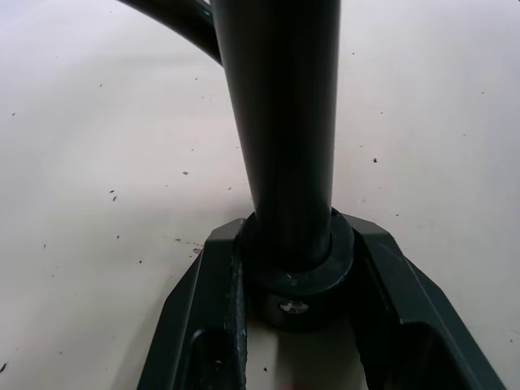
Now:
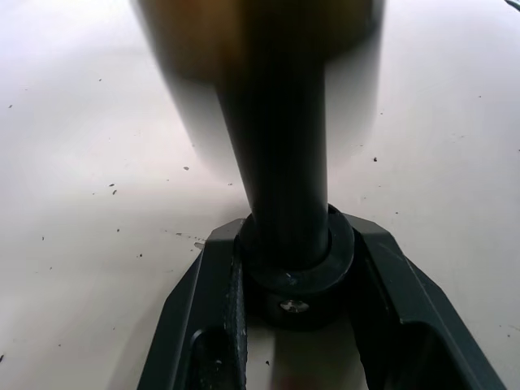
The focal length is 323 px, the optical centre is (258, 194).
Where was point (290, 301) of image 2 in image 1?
on the gripper
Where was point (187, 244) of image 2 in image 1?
[186, 250]
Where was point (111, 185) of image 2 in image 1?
[111, 192]
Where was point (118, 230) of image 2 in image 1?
[117, 237]
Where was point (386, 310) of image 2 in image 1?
on the gripper
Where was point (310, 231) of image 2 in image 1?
on the gripper
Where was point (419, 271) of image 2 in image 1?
on the gripper
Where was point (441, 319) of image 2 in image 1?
on the gripper
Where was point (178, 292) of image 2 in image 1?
on the gripper
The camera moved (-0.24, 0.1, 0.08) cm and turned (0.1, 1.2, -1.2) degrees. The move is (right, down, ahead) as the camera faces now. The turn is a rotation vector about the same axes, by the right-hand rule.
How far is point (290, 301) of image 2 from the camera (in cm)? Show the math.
Match in image 1: it moves with the camera, so can't triangulate
Depth ≈ 7.2 cm
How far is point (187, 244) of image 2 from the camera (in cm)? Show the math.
Match in image 1: (186, 250)
Lens distortion: small
With the camera's turn undone = (186, 250) rotated by (-0.1, -1.2, 1.2) degrees = (178, 249)
Shift in x = 178 − 187 = -9 px, too small to triangulate
Depth ≈ 10.5 cm
